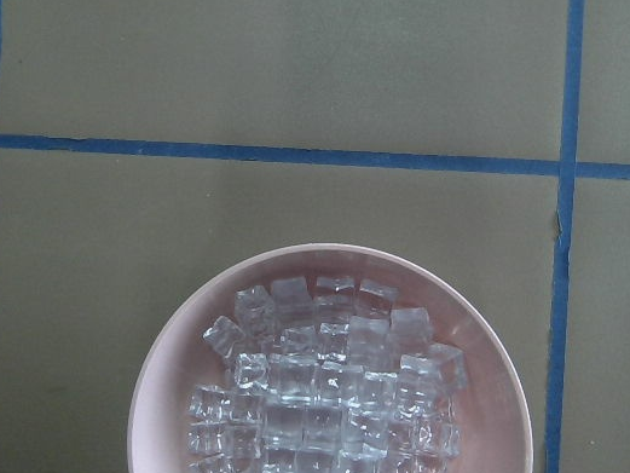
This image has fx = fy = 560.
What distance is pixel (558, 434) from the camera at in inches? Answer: 14.2 inches.
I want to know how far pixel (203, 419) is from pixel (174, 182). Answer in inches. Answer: 6.4 inches.
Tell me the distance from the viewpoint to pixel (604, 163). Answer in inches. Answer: 14.6 inches.
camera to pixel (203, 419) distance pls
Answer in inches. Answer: 13.2 inches.
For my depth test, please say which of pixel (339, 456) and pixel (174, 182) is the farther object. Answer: Pixel (174, 182).
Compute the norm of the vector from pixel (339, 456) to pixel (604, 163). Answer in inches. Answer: 10.0 inches.
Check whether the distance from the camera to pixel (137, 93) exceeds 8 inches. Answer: Yes.
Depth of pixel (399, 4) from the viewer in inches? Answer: 15.3 inches.
